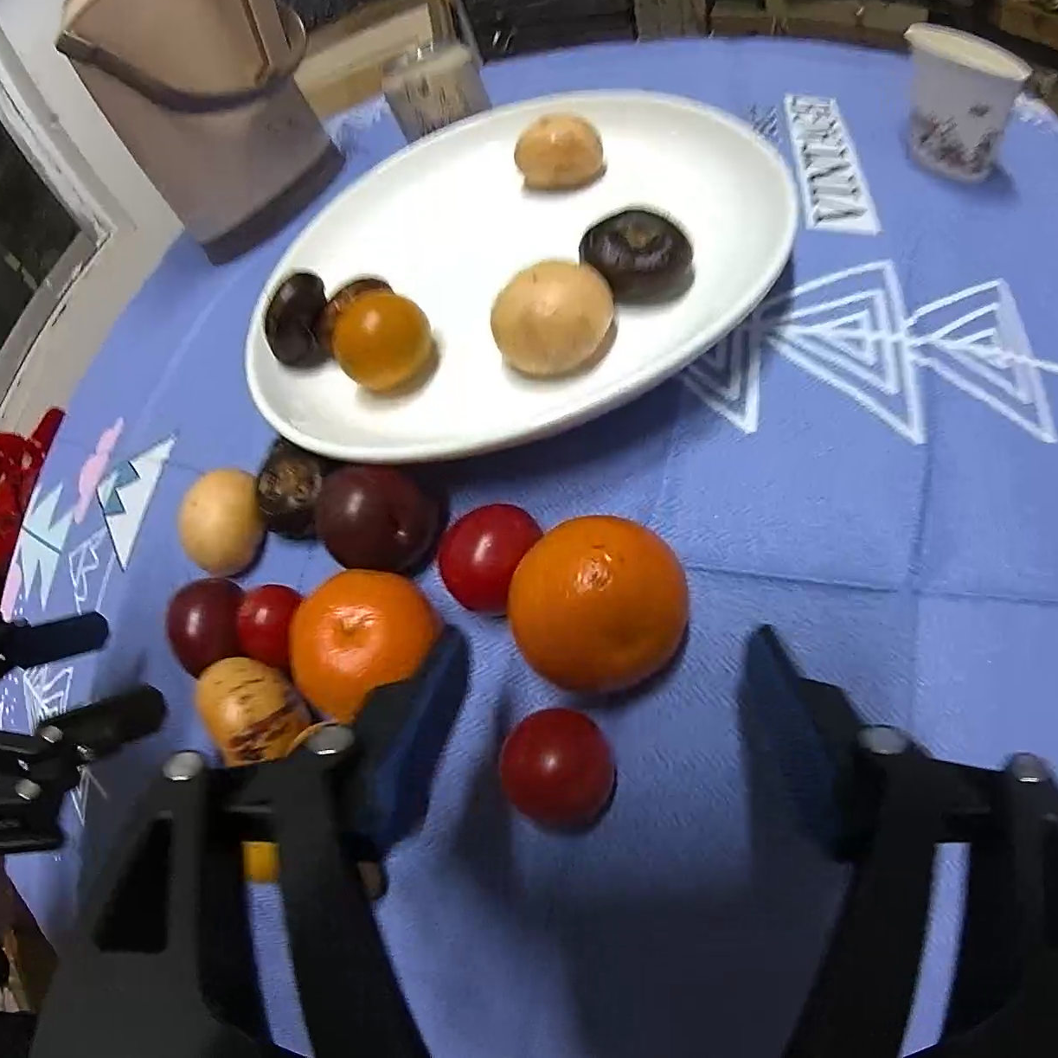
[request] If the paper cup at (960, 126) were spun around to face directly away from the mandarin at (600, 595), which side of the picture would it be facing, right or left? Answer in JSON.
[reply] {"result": "right"}
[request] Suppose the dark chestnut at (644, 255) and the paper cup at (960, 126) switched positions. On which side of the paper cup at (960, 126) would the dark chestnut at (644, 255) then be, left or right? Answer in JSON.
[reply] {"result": "right"}
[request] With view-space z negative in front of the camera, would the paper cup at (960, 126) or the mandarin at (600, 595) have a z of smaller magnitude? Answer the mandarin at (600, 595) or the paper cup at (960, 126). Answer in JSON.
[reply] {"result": "the mandarin"}
